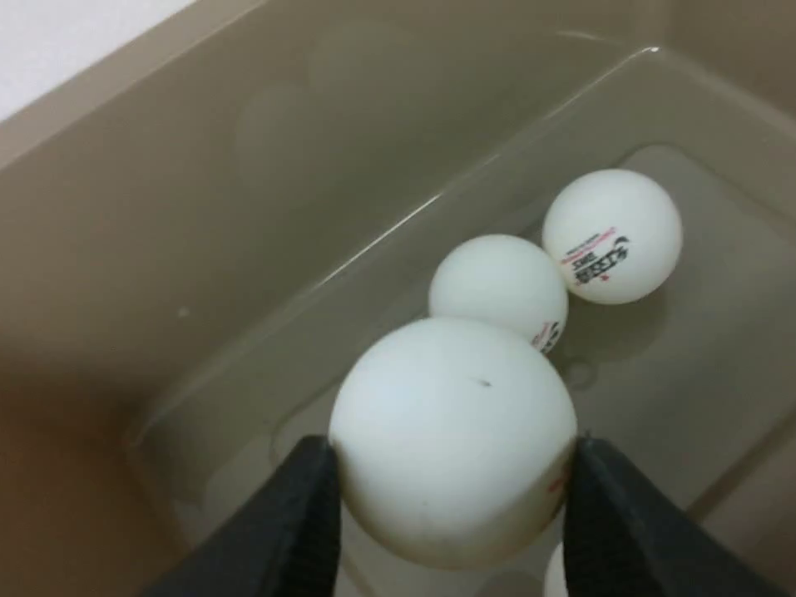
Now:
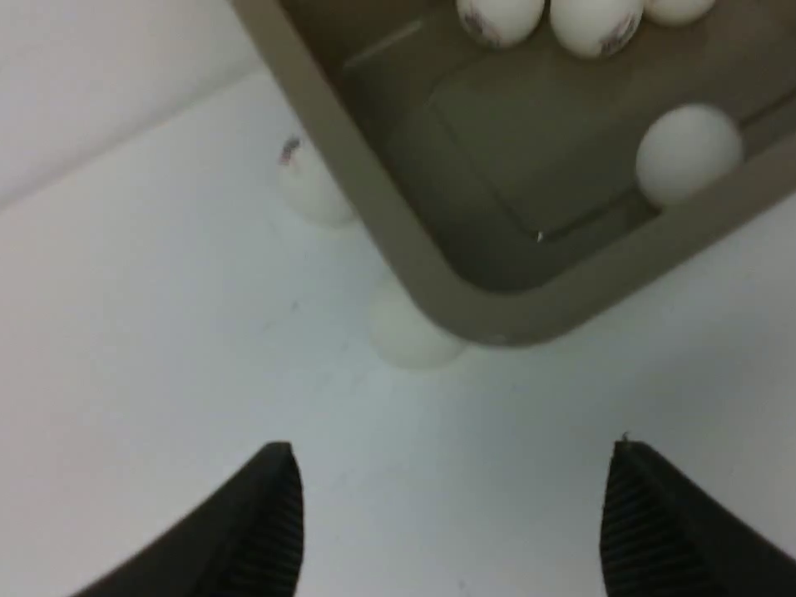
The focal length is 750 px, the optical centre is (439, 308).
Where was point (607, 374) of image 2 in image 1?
out of view
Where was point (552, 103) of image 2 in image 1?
hidden
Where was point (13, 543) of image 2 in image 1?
out of view
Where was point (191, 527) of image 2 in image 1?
on the gripper
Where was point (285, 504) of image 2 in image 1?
on the gripper
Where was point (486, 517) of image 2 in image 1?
out of view
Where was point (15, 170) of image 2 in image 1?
out of view
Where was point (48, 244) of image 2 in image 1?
out of view
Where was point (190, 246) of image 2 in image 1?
out of view
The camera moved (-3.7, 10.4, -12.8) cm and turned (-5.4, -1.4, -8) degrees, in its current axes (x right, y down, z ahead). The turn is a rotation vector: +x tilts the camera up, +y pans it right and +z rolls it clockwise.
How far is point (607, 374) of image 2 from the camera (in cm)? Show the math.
Match in image 1: out of view, so can't triangulate
Depth ~ 30.6 cm
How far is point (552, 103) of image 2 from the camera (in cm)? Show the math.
Match in image 1: hidden, so can't triangulate
Depth ~ 37.0 cm
